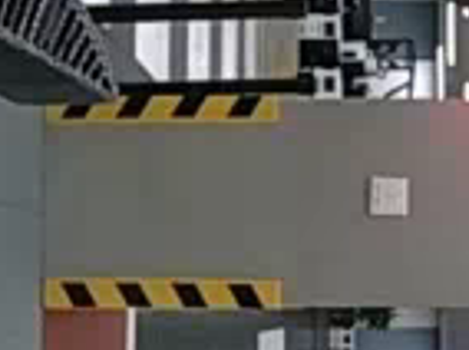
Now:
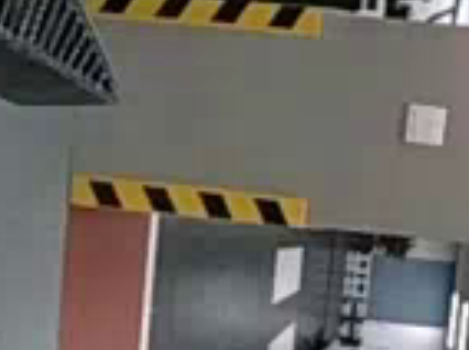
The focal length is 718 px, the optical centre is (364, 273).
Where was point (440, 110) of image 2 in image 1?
[402, 181]
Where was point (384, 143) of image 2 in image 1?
[351, 217]
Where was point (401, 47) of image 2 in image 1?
[359, 124]
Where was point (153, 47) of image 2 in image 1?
[115, 147]
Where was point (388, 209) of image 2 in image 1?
[362, 281]
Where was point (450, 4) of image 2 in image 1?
[405, 79]
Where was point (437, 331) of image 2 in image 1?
out of view
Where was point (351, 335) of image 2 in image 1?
out of view
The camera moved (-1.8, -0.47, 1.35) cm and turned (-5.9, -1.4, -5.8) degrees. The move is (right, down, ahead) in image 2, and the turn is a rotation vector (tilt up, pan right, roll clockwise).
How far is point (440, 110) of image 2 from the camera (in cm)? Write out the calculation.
In image 1: (402, 181)
Lens distortion: small
With the camera's turn undone = (402, 181) rotated by (5.9, 1.4, 5.8) degrees = (434, 110)
Parallax in x = 434 - 440 = -6 px, too small to triangulate
Estimated depth ~ 224.7 cm
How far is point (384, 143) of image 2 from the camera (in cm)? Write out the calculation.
In image 1: (351, 217)
Lens distortion: small
With the camera's turn undone = (351, 217) rotated by (5.9, 1.4, 5.8) degrees = (378, 142)
Parallax in x = 378 - 384 = -6 px, too small to triangulate
Estimated depth ~ 225.6 cm
